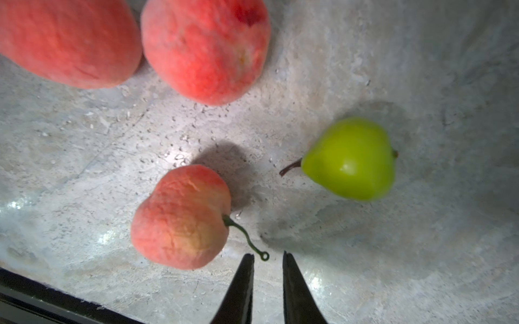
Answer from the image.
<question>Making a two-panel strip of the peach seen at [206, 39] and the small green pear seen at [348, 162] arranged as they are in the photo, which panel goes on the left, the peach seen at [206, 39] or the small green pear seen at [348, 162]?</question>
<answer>the peach</answer>
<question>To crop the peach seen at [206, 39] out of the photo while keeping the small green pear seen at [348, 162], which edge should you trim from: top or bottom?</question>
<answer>top</answer>
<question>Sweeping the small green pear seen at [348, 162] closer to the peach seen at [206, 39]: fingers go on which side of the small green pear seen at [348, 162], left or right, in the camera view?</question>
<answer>right</answer>
